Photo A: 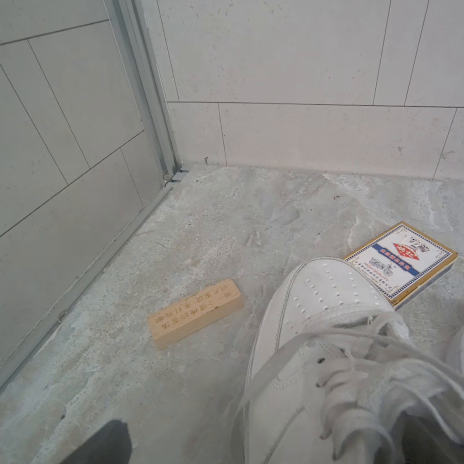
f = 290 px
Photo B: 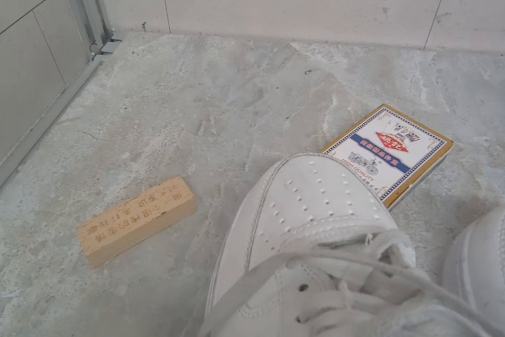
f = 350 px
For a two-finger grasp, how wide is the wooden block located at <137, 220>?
2.7 centimeters
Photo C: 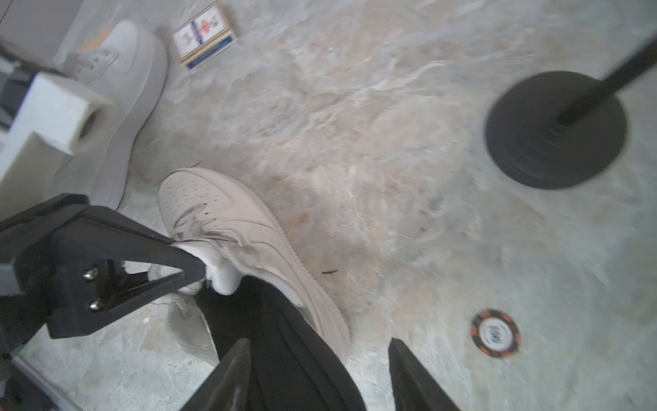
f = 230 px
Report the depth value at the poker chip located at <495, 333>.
22.1 centimeters
